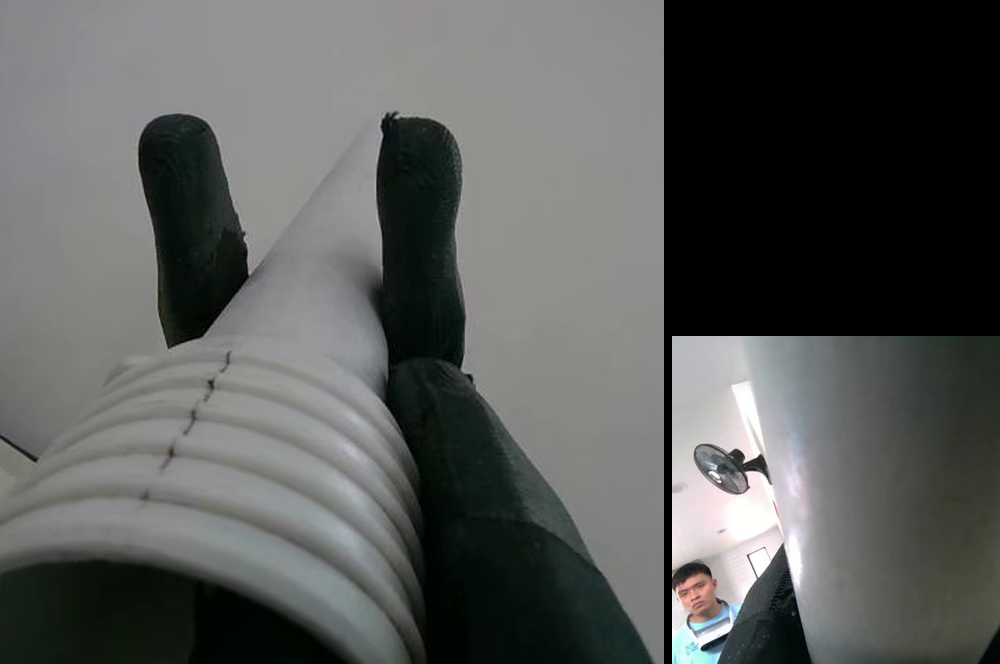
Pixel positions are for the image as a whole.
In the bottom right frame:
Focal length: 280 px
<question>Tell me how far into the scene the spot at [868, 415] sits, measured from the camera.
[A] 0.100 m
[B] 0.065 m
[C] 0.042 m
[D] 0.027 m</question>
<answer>[C]</answer>
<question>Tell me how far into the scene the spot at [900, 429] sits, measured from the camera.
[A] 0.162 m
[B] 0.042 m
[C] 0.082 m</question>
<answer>[B]</answer>
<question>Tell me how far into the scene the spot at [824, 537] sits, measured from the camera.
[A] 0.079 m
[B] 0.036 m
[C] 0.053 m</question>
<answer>[C]</answer>
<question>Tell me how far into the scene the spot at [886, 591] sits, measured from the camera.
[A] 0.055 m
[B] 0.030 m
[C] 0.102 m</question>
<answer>[A]</answer>
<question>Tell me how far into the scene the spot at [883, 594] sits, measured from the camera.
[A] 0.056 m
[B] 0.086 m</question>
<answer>[A]</answer>
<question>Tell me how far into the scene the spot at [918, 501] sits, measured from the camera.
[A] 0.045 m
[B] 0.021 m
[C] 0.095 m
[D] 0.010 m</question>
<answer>[A]</answer>
